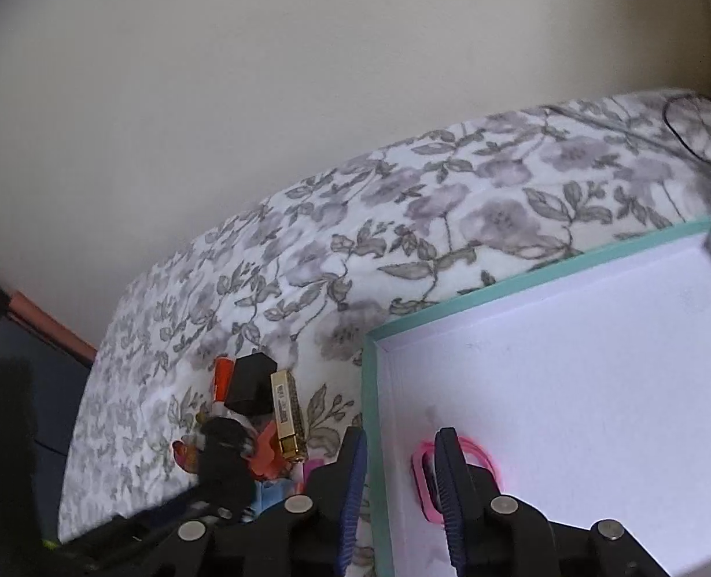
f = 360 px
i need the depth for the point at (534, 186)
Estimated at 298 mm.

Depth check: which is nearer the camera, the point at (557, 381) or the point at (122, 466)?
The nearer one is the point at (557, 381).

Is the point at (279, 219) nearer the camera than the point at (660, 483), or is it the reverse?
The point at (660, 483) is in front.

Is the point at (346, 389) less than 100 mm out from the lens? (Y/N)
N

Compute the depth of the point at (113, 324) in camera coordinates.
It's about 758 mm away.

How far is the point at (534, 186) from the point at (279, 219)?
About 347 mm, straight-line.

